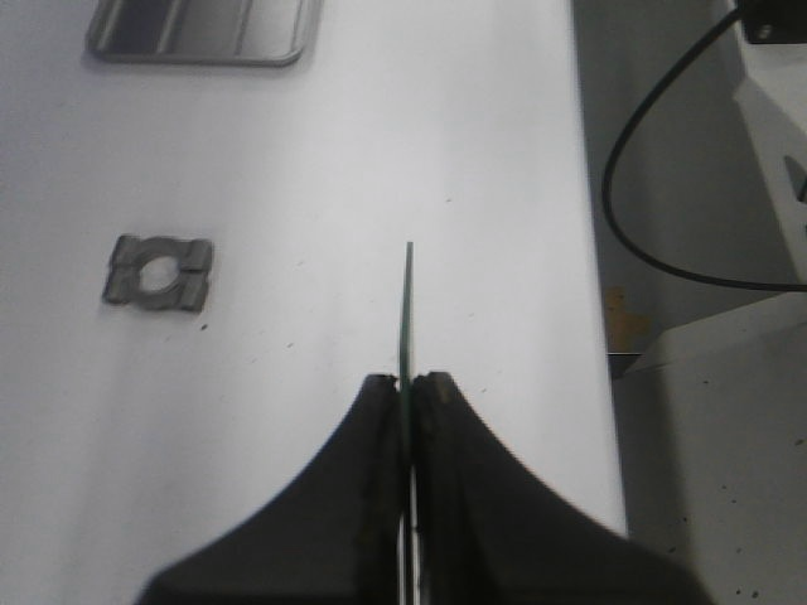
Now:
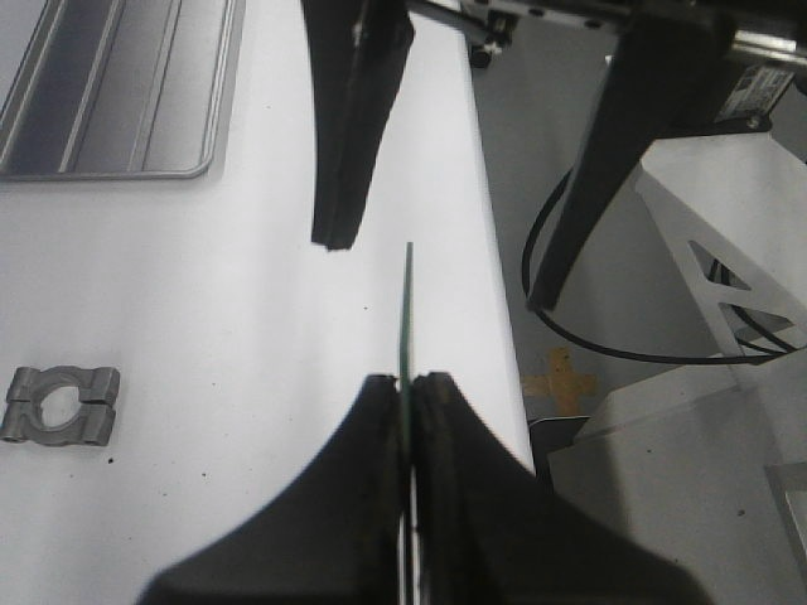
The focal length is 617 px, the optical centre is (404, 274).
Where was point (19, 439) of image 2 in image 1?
[121, 301]
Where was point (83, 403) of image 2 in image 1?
[181, 272]
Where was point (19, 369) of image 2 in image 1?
[122, 237]
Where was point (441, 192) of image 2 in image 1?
[532, 95]
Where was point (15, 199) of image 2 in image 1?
[115, 77]
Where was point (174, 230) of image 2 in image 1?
[265, 116]
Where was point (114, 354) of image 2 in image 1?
[208, 229]
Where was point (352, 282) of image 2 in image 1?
[436, 179]
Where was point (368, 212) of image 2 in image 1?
[456, 111]
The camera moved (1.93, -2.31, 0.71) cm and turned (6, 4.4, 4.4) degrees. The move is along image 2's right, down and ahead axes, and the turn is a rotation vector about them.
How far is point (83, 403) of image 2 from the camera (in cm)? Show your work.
In image 1: (181, 272)
Lens distortion: small
Corrected for the turn = (181, 272) rotated by (-6, -4.4, -4.4) degrees = (127, 357)
Disparity in y = 357 − 403 = -46 px
Pixels from centre = 357 − 274 = 83 px
Depth = (focal length × move down − pixels from centre × move ahead) ÷ disparity = (617 × (-2.31) − 83 × 0.71) ÷ (-46) = (-1425.27 − 58.93) ÷ (-46) = -1484.2 ÷ (-46) = 32.3 cm
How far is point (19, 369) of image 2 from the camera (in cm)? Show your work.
In image 1: (122, 237)
Lens distortion: small
Corrected for the turn = (122, 237) rotated by (-6, -4.4, -4.4) degrees = (63, 326)
Disparity in x = 63 − 19 = 44 px
Pixels from centre = 63 − 404 = -341 px
Depth = (focal length × move right − pixels from centre × move ahead) ÷ disparity = (617 × 1.93 − (-341) × 0.71) ÷ 44 = (1190.81 − (-242.11)) ÷ 44 = 1432.92 ÷ 44 = 32.6 cm
